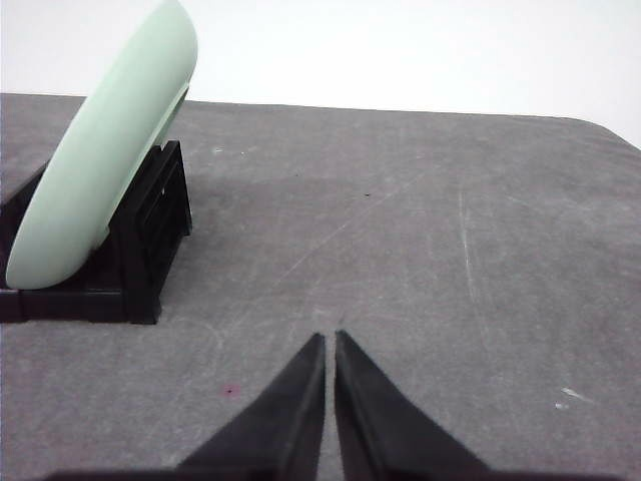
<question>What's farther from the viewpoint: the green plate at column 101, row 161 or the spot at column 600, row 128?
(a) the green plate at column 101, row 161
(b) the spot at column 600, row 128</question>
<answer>b</answer>
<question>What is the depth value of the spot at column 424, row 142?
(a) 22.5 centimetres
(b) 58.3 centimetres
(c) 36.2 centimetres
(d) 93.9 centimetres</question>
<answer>b</answer>
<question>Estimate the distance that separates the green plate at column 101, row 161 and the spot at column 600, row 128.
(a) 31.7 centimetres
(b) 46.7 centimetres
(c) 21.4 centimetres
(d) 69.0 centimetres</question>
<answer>d</answer>
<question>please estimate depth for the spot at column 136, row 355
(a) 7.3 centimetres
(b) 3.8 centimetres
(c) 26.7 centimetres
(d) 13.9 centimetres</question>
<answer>c</answer>
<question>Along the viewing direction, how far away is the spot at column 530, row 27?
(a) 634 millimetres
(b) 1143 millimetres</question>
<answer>a</answer>
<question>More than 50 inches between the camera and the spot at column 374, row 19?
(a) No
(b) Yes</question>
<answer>a</answer>
